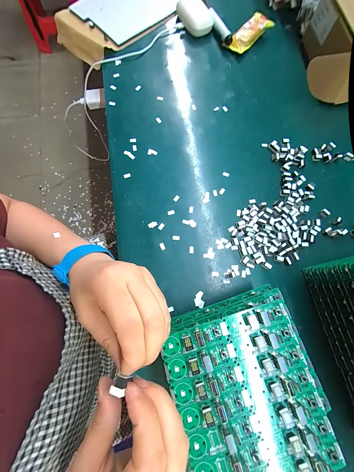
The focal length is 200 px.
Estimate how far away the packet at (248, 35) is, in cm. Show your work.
Edge pixels: (231, 51), (266, 17)
Actual size ≈ 10.7 cm
Apparent size = √((266 - 231)² + (51 - 17)²) = 49 px
Distance = focal length · actual size / apparent size = 200 · 10.7 / 49 = 43.7 cm
